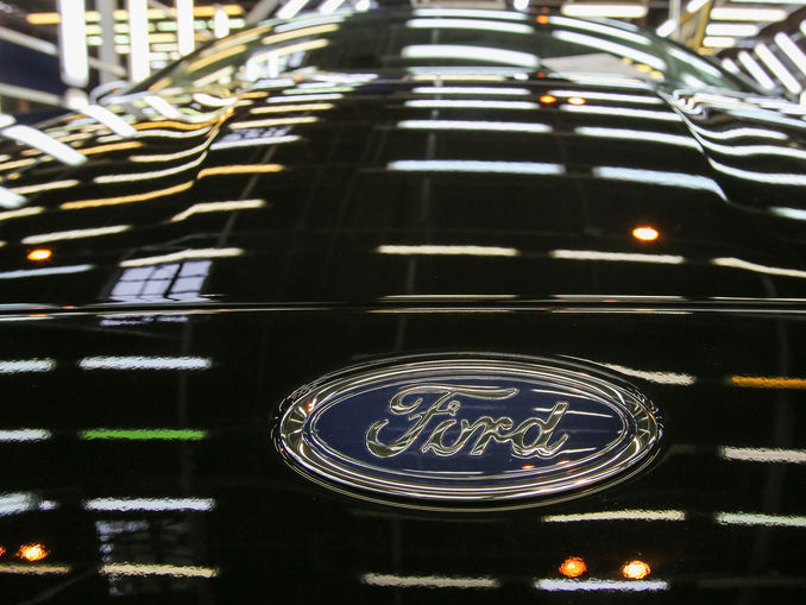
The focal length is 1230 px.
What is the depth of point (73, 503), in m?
0.462
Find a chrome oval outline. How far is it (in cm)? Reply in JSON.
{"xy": [487, 485], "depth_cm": 45.7}
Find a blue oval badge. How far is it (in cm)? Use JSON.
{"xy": [467, 430], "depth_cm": 46.4}
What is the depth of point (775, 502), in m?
0.462
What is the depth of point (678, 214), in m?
0.530
